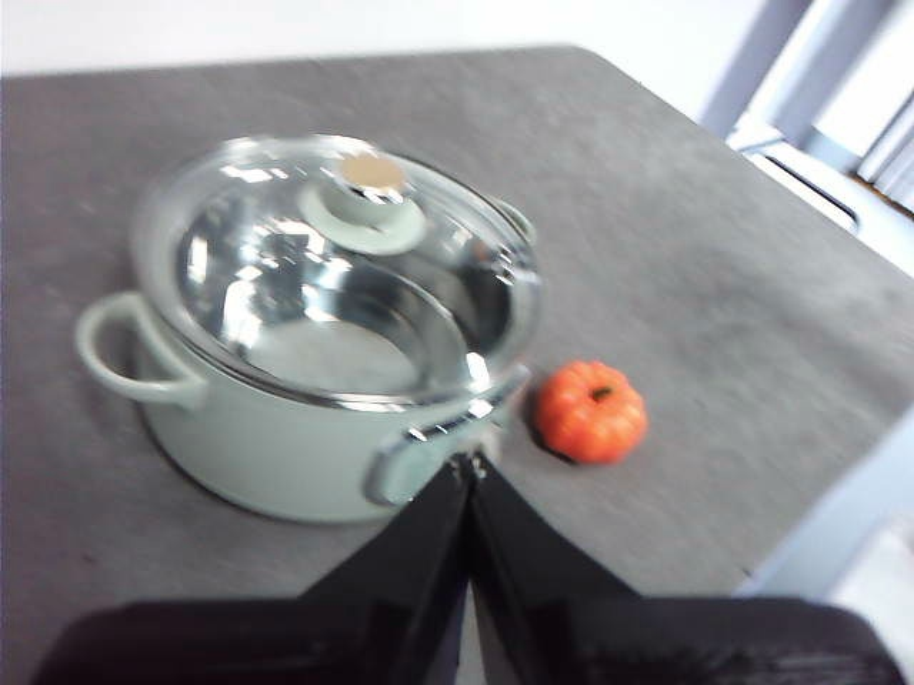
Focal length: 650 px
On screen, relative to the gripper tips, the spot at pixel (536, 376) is higher.
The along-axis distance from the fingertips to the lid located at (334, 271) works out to 37.7 cm.
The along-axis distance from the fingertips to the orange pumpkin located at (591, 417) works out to 31.4 cm.
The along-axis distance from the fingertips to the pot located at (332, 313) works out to 38.7 cm.
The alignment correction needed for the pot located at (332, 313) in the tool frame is 11.0 cm left and 9.0 cm down.
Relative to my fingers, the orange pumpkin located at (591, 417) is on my right.
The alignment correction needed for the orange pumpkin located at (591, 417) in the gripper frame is 9.2 cm right and 14.7 cm down.
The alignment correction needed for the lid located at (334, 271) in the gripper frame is 10.3 cm left and 5.3 cm down.
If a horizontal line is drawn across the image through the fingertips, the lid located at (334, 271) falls above it.
